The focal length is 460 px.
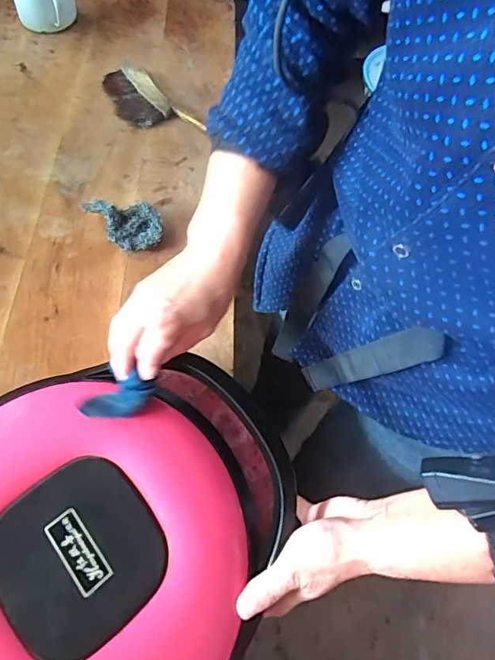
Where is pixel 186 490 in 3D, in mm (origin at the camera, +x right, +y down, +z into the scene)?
(-68, 152, 469)

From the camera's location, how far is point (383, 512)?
1.452 ft

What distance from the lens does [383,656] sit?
4.007ft

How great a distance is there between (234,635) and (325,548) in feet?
0.359

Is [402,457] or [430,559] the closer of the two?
[430,559]

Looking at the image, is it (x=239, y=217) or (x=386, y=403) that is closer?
(x=239, y=217)

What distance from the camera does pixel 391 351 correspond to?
0.467 m

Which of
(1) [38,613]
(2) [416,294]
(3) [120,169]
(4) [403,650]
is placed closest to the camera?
(2) [416,294]

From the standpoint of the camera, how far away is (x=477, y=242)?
0.281 metres

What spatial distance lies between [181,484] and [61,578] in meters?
0.131

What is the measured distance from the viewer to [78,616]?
0.388m

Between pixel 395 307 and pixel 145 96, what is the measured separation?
27.41 inches

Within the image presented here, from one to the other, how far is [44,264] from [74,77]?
44.7 centimetres

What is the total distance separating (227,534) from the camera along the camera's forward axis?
470mm

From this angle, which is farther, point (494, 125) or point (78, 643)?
point (78, 643)

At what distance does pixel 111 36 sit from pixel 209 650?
1051 mm

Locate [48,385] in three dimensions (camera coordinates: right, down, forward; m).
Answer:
(-0.216, 0.054, 0.470)

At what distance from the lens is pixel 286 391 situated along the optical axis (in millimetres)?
1113

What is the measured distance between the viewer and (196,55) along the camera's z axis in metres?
0.927

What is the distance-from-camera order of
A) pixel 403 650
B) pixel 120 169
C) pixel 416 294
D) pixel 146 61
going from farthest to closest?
pixel 403 650 > pixel 146 61 > pixel 120 169 > pixel 416 294

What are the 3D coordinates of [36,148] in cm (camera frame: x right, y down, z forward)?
(-37.4, -32.2, 72.4)

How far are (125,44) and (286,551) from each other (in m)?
0.970

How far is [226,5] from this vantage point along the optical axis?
103.6 cm
